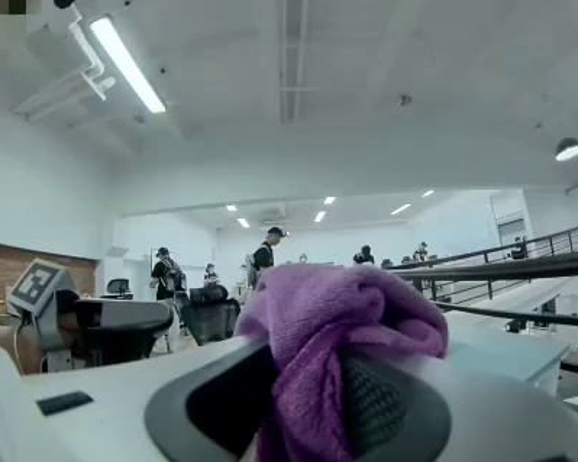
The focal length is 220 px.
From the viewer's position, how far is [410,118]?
3.240m

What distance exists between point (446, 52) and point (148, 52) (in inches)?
142.95

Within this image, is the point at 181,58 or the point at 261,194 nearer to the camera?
the point at 181,58

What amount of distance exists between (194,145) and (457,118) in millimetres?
4621

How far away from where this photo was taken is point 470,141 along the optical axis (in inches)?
123.56

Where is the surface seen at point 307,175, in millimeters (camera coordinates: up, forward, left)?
(823, 3177, -279)

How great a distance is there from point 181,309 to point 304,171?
2.459 metres

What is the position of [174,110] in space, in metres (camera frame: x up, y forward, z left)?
(1.752, 2.760, 1.700)

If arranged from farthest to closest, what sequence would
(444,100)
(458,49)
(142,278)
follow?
(142,278), (444,100), (458,49)

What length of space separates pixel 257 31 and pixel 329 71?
1108mm

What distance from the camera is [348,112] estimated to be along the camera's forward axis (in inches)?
128.95

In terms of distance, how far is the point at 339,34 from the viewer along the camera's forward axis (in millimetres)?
1916

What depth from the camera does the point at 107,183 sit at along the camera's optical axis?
3.033 meters

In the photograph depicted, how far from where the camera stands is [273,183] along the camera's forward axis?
3.156 meters

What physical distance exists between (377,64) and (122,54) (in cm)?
286.6

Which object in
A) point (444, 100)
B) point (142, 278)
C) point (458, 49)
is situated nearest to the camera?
point (458, 49)

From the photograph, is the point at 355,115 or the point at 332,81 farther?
the point at 355,115

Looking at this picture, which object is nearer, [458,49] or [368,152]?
[458,49]

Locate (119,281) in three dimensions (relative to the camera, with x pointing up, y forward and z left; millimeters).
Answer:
(-662, 2383, 2169)

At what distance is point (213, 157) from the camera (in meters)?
3.226

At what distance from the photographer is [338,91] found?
2821 millimetres

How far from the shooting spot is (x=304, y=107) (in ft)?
10.273

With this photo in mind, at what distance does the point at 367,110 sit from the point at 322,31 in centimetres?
164.6
